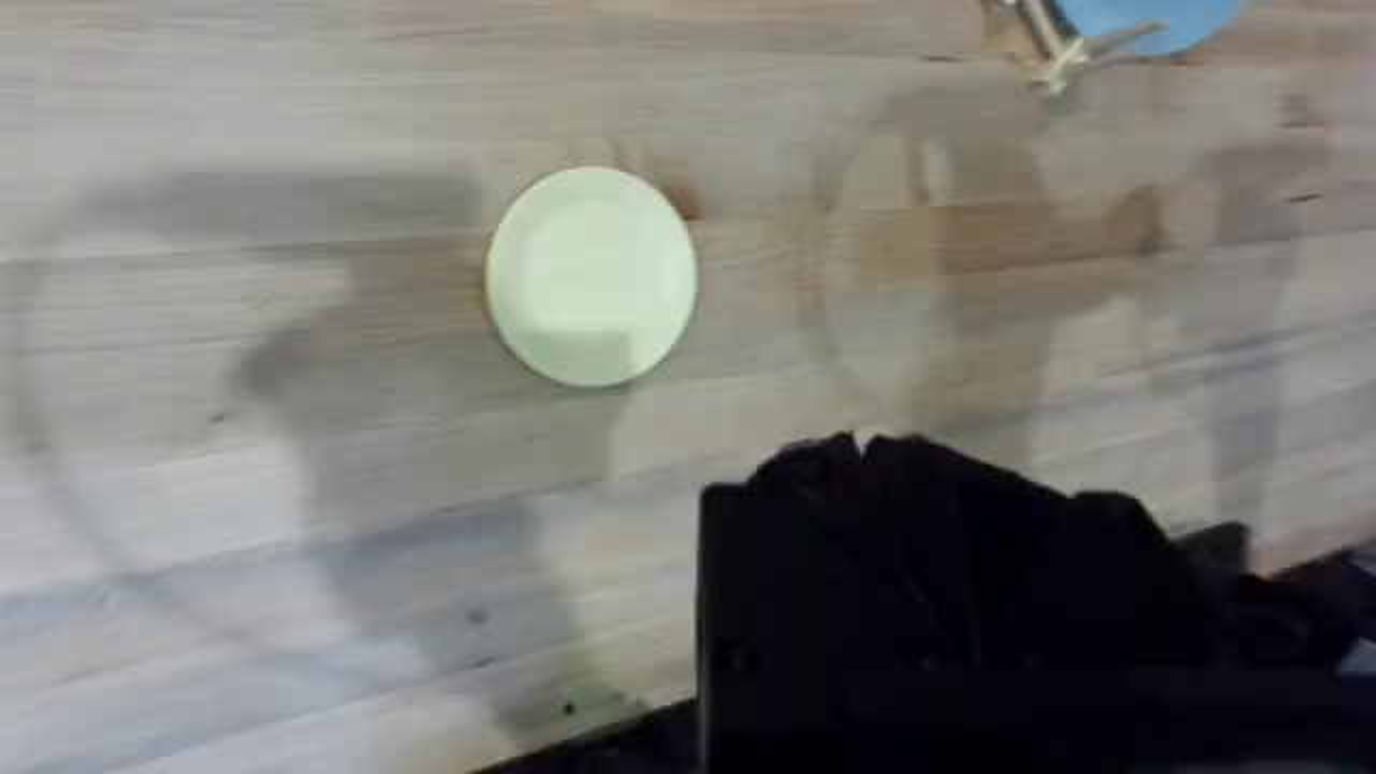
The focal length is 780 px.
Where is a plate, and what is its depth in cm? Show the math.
Position in the image: (590, 259)
Endpoints: (591, 168), (591, 385)
Size in the image = 385 - 168 = 217 px
Real size ≈ 11.5 cm
Distance from the camera = focal length · real size / size in the image = 780 · 11.5 / 217 = 41.3 cm
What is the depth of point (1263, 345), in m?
0.672
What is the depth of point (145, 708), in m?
0.361
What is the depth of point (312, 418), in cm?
37.6
